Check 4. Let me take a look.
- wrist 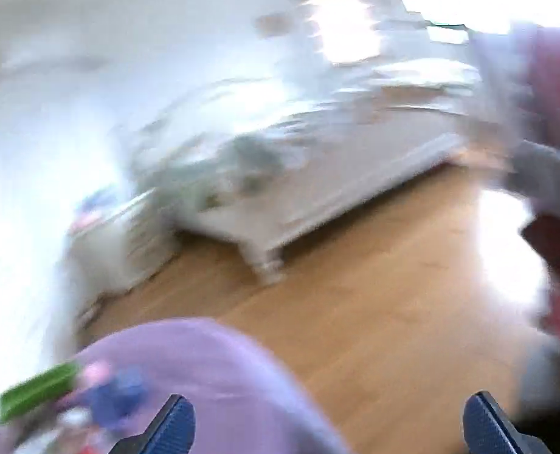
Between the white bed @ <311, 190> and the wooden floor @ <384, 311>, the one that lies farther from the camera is the white bed.
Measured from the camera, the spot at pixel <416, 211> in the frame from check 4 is 201 centimeters away.
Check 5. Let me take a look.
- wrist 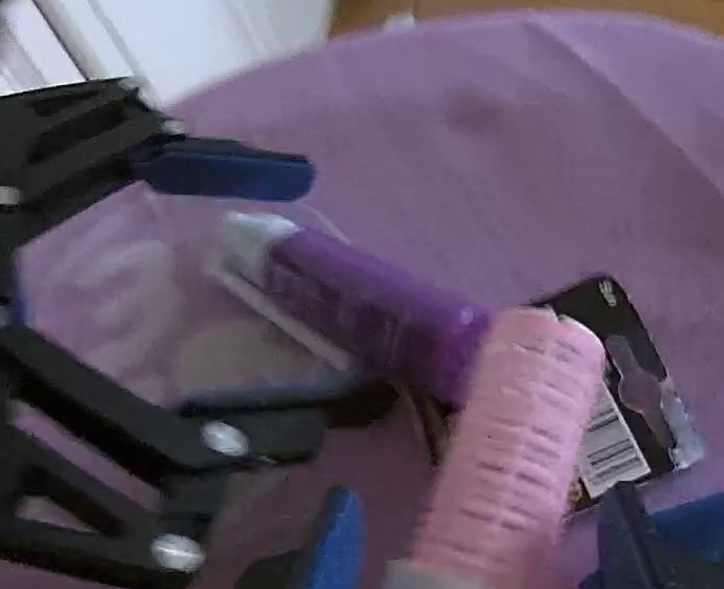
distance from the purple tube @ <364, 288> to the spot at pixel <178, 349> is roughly 9 centimeters
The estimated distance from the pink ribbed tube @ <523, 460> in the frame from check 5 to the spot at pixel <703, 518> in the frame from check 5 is 4 centimeters.
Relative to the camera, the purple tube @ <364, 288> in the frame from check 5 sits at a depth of 17 centimeters.
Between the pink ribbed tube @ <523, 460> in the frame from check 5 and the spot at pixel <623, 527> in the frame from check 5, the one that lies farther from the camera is the pink ribbed tube @ <523, 460> in the frame from check 5.
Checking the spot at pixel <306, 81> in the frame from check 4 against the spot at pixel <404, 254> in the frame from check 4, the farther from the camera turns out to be the spot at pixel <306, 81> in the frame from check 4.
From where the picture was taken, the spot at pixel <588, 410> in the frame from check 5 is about 13 centimeters away.
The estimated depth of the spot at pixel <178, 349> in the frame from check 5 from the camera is 23 centimeters.
